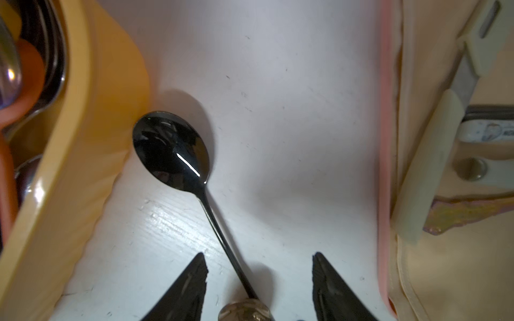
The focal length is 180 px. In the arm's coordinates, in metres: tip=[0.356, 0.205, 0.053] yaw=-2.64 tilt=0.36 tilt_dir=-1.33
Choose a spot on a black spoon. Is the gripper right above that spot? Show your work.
Black spoon: pixel (168, 144)
Where the gripper would land: (251, 224)
Gap right in the image ≈ -0.051 m
Gap up in the image ≈ 0.057 m
Image right, in the arm's axes = (cos(yaw), sin(yaw)) = (cos(-2.64), sin(-2.64)) = (-0.877, -0.481)
Image up, in the arm's axes = (-sin(yaw), cos(yaw)) = (0.481, -0.877)
Move = gap right × image right + gap up × image up = -0.051 × (-0.877, -0.481) + 0.057 × (0.481, -0.877) = (0.072, -0.025) m
Goal = tip + move = (0.356, 0.205) + (0.072, -0.025) = (0.428, 0.180) m
Distance to move = √(0.072² + (-0.025)²) = 0.076 m
Lined up (within 0.02 m)? 0.076 ≥ 0.02, so no
